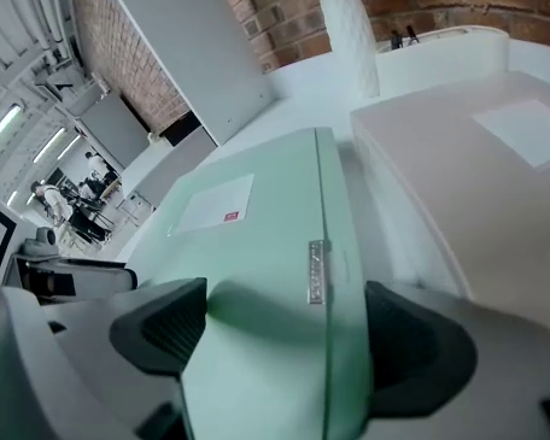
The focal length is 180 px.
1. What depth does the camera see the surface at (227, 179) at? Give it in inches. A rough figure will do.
roughly 6 inches
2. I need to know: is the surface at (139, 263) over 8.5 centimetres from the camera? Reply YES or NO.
YES
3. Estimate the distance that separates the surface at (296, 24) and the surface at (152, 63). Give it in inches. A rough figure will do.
roughly 39 inches
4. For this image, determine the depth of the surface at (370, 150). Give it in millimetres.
roughly 119 millimetres
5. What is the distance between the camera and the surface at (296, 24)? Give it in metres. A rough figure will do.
roughly 0.29 metres
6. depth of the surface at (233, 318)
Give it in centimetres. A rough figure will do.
roughly 9 centimetres
